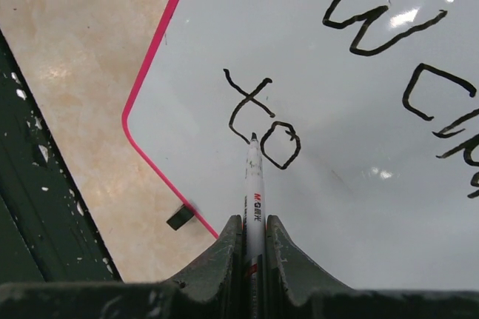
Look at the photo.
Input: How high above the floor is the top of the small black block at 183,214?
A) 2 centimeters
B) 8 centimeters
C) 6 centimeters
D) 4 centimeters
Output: D
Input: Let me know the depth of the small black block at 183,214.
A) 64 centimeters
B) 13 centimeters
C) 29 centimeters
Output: C
